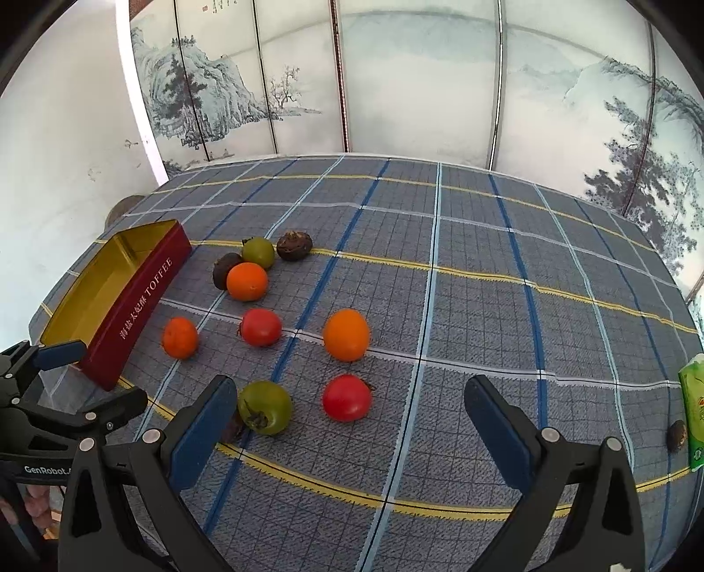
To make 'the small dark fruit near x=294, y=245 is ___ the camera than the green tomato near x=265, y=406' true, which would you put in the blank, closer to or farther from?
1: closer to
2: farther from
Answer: 2
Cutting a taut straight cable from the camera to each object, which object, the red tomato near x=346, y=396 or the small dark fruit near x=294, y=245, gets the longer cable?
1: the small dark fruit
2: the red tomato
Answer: 1
